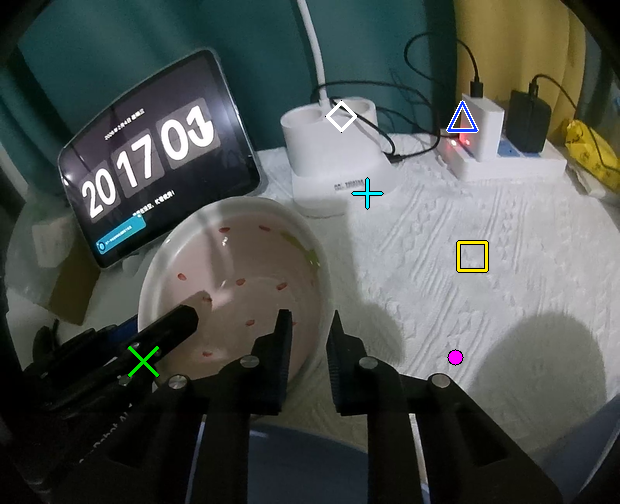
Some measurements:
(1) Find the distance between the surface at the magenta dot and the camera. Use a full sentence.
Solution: The depth of the surface at the magenta dot is 118 millimeters.
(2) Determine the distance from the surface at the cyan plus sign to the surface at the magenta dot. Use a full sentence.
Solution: The distance of the surface at the cyan plus sign from the surface at the magenta dot is about 152 millimeters.
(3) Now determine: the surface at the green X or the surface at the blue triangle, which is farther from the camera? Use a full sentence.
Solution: Out of the surface at the green X and the surface at the blue triangle, the one further from the camera is the surface at the blue triangle.
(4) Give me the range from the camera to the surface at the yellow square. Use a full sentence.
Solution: From the lens, the surface at the yellow square is about 152 millimeters away.
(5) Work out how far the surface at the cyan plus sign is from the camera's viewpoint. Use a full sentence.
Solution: From the viewpoint of this photo, the surface at the cyan plus sign is 204 millimeters away.
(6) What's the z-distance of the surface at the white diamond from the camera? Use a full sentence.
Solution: The camera is separated from the surface at the white diamond by 181 millimeters.
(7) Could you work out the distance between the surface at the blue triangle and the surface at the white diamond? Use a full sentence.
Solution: A string stretched from the surface at the blue triangle to the surface at the white diamond would measure 127 millimeters.
